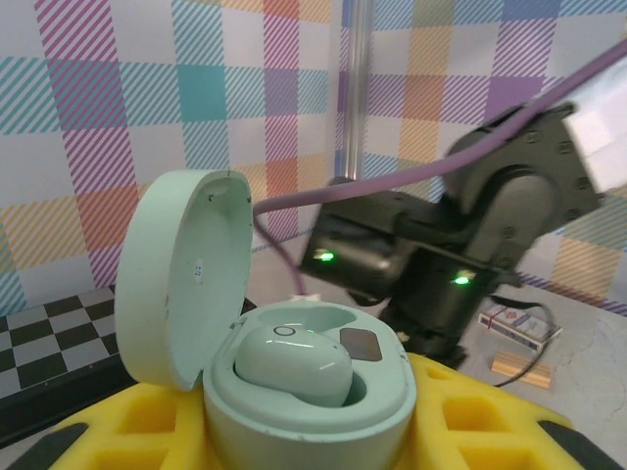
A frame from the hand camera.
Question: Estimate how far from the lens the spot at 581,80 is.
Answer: 204 millimeters

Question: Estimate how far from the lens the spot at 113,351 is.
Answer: 419 millimeters

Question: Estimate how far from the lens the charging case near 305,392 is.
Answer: 61 millimeters

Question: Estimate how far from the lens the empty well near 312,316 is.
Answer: 102 millimeters

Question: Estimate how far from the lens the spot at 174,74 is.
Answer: 593 millimeters

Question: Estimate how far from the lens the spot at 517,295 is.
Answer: 634 millimeters

